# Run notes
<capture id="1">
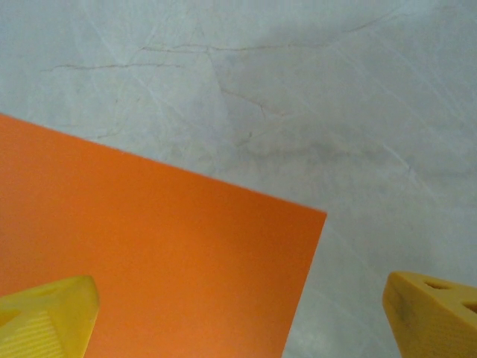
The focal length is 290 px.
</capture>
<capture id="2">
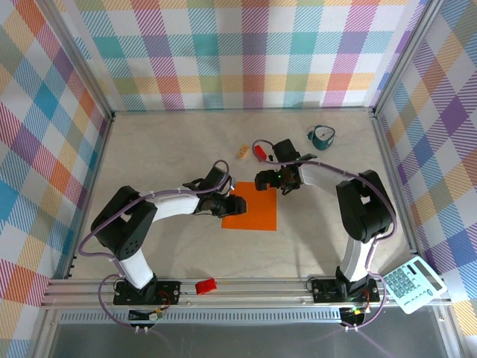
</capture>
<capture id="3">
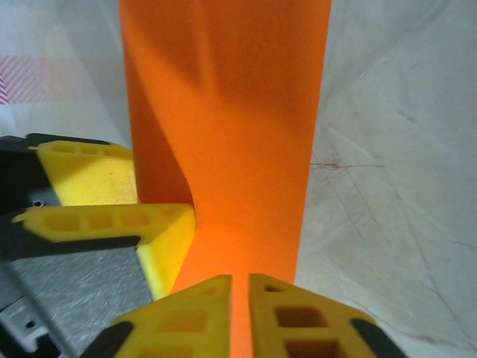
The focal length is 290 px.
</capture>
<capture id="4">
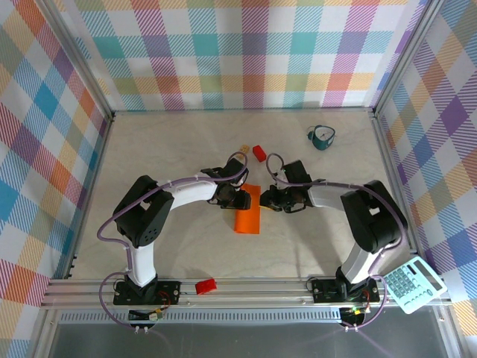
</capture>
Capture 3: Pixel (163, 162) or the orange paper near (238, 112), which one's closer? The orange paper near (238, 112).
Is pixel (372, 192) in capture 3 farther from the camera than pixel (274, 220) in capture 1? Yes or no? No.
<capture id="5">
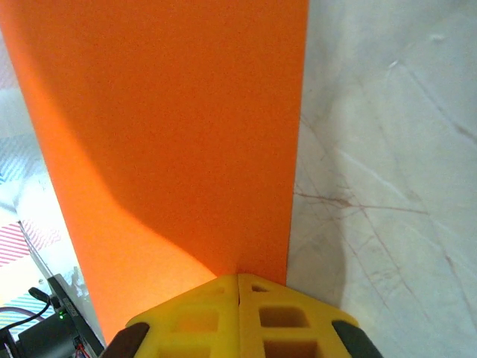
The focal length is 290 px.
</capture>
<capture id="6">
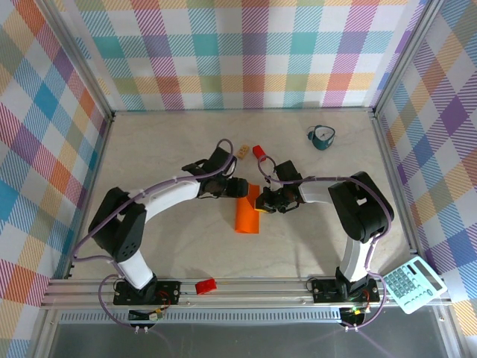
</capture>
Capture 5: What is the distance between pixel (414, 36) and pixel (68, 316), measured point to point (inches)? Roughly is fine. About 20 inches.
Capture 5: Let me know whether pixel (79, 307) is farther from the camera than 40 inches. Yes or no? No.
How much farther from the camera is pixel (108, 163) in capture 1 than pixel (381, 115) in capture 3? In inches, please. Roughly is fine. 2 inches.
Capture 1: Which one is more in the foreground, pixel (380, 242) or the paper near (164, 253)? Pixel (380, 242).
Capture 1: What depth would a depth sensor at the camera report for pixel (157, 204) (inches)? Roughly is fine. About 5 inches.
